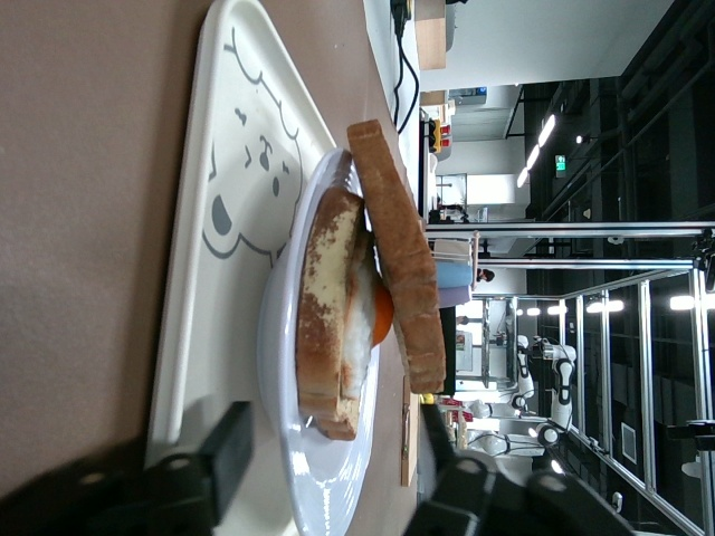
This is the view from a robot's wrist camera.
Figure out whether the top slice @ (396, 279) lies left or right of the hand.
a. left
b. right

b.

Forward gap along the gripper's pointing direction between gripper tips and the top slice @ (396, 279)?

0.018 meters

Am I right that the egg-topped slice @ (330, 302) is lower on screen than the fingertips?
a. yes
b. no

b.

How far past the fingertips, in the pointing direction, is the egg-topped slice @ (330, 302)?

0.015 meters

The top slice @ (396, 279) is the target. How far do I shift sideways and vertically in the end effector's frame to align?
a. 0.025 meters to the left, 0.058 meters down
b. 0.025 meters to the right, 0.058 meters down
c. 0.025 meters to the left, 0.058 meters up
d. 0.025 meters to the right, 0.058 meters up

d.

